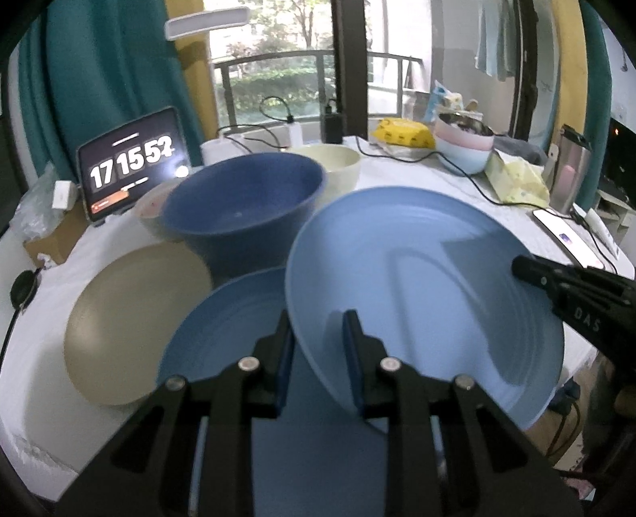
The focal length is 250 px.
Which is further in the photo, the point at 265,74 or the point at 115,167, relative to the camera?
the point at 265,74

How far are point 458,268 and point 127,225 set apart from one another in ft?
1.57

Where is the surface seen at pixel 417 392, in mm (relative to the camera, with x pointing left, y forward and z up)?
(-30, 62, -40)

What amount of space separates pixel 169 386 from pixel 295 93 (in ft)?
7.08

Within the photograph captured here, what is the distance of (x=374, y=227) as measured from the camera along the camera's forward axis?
18.2cm

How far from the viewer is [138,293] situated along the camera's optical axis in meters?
0.22

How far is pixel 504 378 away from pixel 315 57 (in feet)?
7.16

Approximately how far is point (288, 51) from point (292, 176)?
1.90 meters

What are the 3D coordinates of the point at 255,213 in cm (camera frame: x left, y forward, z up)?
(7.7, 29.6, 5.5)

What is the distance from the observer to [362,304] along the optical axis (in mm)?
147

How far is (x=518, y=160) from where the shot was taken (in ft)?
1.00

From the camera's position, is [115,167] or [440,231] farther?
[115,167]

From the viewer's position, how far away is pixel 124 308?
0.21 meters

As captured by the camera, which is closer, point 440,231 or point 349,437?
point 349,437

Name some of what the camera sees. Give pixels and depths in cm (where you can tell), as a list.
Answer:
- tablet clock (132, 164): 35.8 cm
- beige plate (134, 318): 19.8 cm
- cream bowl (335, 166)
- light blue plate (419, 286): 15.6 cm
- dark blue bowl (242, 202): 29.3 cm

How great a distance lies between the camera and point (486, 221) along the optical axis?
175 millimetres

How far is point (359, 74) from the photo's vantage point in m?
0.51

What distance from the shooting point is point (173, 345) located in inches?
5.16
